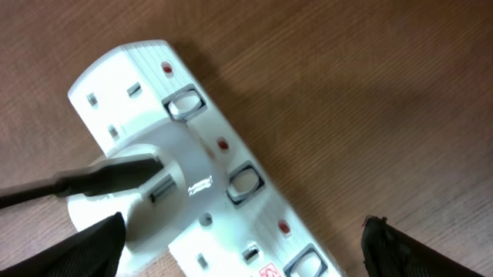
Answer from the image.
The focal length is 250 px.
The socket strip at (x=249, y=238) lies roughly 3.7 cm from the fingertips.
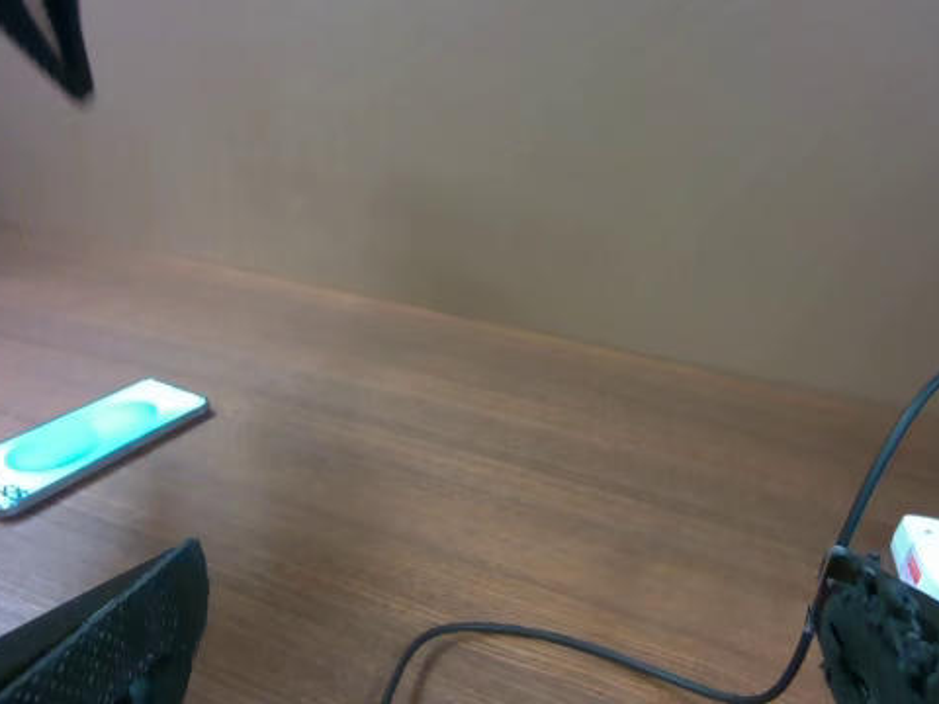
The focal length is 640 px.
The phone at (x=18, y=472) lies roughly 40.6 cm from the fingertips.
